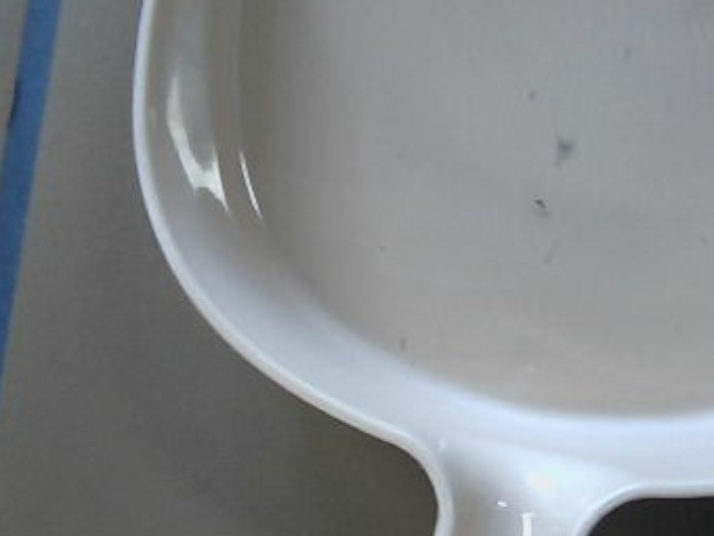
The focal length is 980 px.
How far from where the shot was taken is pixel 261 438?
26.9 cm

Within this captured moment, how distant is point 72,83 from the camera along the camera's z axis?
11.47 inches

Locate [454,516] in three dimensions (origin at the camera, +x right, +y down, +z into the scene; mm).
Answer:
(20, 52, 200)

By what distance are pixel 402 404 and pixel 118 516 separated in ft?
0.292

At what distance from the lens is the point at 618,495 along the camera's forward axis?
20.5cm

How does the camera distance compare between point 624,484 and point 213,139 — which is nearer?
point 624,484

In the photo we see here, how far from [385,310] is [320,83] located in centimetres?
6.6

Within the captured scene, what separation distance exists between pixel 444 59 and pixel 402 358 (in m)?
0.084

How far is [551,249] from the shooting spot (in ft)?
0.873

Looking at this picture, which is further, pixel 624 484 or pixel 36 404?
pixel 36 404

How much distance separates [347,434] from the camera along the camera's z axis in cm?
26.7

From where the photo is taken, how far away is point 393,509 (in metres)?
0.262

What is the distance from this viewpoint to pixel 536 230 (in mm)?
267

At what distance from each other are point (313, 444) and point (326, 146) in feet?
0.272

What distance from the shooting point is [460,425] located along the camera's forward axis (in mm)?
239

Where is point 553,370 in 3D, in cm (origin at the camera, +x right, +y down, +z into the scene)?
(5.3, 2.8, 26.1)

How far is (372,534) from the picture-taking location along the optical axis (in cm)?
26.2

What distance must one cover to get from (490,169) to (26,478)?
155 millimetres

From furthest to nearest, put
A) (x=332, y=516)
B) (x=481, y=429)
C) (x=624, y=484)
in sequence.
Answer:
(x=332, y=516)
(x=481, y=429)
(x=624, y=484)

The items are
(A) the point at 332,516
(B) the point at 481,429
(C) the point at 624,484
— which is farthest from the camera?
(A) the point at 332,516

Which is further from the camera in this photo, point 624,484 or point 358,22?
point 358,22

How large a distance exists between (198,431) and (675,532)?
13.3cm

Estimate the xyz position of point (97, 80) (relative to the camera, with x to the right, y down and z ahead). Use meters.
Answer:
(-0.073, -0.053, 0.290)
